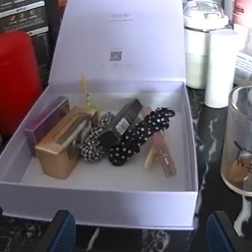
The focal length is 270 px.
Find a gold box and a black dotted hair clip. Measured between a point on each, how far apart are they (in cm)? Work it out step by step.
Gold box: pixel (59, 151), depth ≈ 30.4 cm
Black dotted hair clip: pixel (141, 133), depth ≈ 33.1 cm
Gap across the image ≈ 9.7 cm
Depth gap = 33.1 - 30.4 = 2.7 cm
Total distance = √(gap across the image² + depth gap²) = √(9.7² + 2.7²) = 10.1 cm
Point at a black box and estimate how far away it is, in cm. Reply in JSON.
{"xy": [123, 118], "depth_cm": 35.5}
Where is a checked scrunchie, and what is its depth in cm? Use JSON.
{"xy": [92, 145], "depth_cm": 33.7}
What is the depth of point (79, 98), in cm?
43.2
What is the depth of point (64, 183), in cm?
32.2
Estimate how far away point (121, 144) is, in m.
0.334
